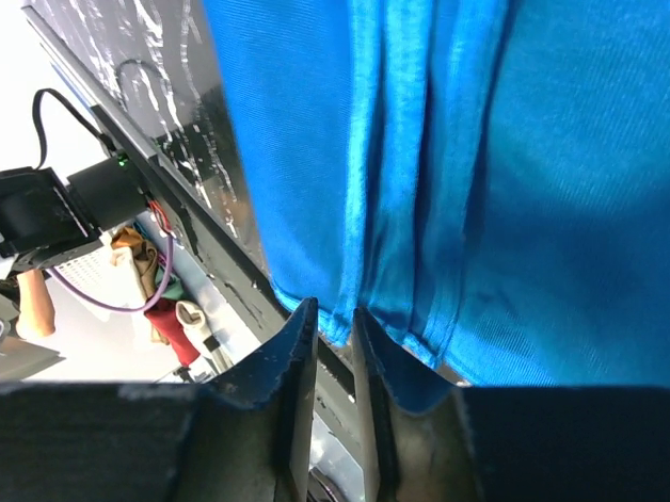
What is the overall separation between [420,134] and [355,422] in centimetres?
25.1

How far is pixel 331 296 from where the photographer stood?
0.153 m

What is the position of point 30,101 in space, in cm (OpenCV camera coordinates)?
(-44.3, -21.7, 60.7)

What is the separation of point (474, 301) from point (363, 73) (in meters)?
0.067

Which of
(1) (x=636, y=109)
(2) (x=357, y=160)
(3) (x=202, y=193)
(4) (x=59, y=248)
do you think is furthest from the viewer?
(4) (x=59, y=248)

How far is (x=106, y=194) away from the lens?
0.402 meters

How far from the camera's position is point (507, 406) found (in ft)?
0.107

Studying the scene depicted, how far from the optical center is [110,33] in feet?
0.898

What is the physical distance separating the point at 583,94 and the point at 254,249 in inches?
9.20

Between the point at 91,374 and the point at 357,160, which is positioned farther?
the point at 91,374

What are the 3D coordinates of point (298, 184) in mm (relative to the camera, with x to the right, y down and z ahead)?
(-12, -21, 132)

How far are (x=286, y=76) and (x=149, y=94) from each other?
20.8 cm

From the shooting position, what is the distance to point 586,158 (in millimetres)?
73

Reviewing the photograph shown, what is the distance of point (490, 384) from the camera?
129mm

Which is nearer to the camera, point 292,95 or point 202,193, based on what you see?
point 292,95

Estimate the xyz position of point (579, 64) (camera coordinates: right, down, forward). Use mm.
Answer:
(39, -30, 66)

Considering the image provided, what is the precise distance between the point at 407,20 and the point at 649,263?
0.063 m

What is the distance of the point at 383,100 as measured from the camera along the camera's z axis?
96 millimetres

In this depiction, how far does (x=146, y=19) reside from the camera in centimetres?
21.0

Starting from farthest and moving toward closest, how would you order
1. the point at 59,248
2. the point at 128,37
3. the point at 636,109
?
the point at 59,248, the point at 128,37, the point at 636,109

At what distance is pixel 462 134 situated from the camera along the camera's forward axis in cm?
8.7

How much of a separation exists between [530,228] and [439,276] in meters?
0.034
